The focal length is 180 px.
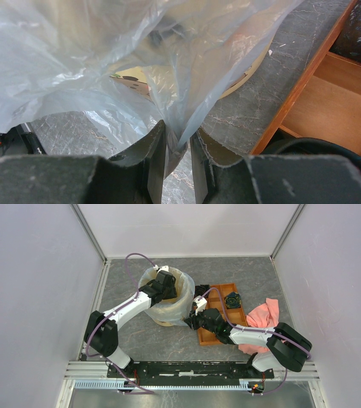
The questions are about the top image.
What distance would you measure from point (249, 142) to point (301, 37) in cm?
14.8

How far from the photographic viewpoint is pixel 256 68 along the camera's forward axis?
0.765ft

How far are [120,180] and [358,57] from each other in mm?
207

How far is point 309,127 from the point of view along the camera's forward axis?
198mm

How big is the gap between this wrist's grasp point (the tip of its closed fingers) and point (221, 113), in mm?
99

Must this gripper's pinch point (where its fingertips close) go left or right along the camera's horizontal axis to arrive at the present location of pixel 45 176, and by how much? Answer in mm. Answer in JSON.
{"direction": "left", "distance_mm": 21}

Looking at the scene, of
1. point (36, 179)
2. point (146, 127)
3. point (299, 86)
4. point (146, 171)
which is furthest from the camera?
point (146, 127)

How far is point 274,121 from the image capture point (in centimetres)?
16.9

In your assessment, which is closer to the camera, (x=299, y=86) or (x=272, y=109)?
(x=299, y=86)

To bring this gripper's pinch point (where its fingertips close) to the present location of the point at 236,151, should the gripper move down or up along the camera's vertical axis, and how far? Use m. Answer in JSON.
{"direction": "down", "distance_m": 0.041}

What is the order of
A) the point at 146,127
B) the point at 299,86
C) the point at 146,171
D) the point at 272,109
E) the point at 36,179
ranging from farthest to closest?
the point at 146,127 > the point at 272,109 > the point at 299,86 > the point at 146,171 > the point at 36,179

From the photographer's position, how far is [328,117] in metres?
0.195

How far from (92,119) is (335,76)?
1.000 ft

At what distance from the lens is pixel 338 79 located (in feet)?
0.628

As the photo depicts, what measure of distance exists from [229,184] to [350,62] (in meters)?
0.193

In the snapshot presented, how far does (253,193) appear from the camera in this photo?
0.031 m

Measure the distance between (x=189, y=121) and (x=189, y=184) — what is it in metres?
0.129

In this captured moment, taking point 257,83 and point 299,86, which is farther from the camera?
point 257,83

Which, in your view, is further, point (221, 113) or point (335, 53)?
point (221, 113)

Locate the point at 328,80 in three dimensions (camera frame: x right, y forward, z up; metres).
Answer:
(0.164, 0.201, 0.025)

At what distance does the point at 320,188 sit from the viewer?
0.029 meters

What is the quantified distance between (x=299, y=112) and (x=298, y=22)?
121 millimetres

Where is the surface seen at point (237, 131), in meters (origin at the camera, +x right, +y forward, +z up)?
(0.069, 0.221, -0.035)

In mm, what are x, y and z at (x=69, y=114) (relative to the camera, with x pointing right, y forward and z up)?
(-183, 304, -20)

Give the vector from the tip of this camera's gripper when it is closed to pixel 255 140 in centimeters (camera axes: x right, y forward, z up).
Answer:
(9.0, 6.3, -2.7)

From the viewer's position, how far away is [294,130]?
20.1 cm

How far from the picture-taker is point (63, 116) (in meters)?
0.308
